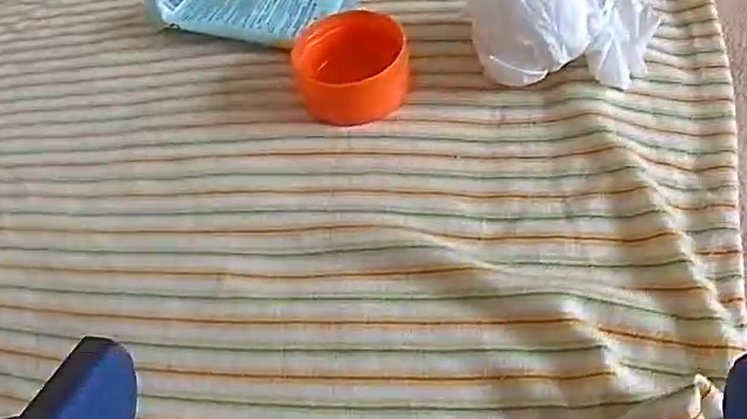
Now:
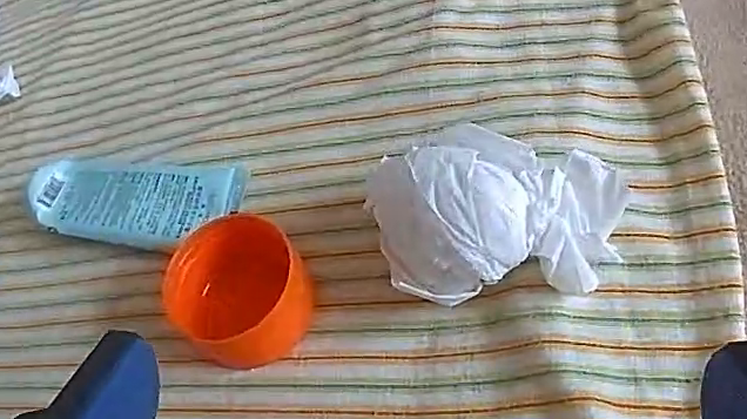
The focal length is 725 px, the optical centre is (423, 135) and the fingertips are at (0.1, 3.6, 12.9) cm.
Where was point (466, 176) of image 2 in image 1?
out of view
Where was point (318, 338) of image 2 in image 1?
[411, 108]
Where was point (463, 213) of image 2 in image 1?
[544, 6]
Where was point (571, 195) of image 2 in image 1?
[616, 15]
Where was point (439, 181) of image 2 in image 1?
out of view
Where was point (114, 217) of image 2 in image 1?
[236, 19]
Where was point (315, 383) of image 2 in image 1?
[407, 135]
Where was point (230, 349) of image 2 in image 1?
[343, 104]
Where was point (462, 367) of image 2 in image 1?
[526, 130]
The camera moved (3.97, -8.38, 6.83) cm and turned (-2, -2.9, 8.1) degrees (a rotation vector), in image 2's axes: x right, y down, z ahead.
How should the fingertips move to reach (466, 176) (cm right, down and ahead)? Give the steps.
Same point in image 1: out of view, so can't triangulate
Depth by eye ≈ 19.5 cm
Right of the camera = (x - centre x) · depth / focal length = (466 - 423) · 19.5 / 725 = 1.2 cm
Down from the camera = (y - centre y) · depth / focal length = (176 - 135) · 19.5 / 725 = 1.1 cm
From the fingertips = (right, down, depth) - fingertips = (1.2, 1.1, 19.5) - (0.1, 3.6, 12.9) = (1.1, -2.5, 6.6) cm
Between the fingers? no
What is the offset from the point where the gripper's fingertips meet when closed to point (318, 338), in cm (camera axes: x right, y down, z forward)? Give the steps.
Same point in image 1: (411, 108)
Lens distortion: small
With the camera's turn undone = (411, 108) rotated by (2, 2.9, -8.1) degrees = (442, 82)
Disparity in y = 82 - 338 = -256 px
Pixels from centre = 82 - 135 = -53 px
Depth = (focal length · move down - pixels from centre · move ahead) / disparity = (725 · (-8.38) - (-53) · 6.83) / (-256) = (-6075.5 - (-361.99)) / (-256) = -5713.51 / (-256) = 22.3 cm
Right of the camera ≈ -3.3 cm
Down from the camera ≈ 6.5 cm
From the fingertips = (right, down, depth) - fingertips = (-3.3, 6.5, 22.3) - (0.1, 3.6, 12.9) = (-3.4, 2.9, 9.4) cm
Between the fingers? no
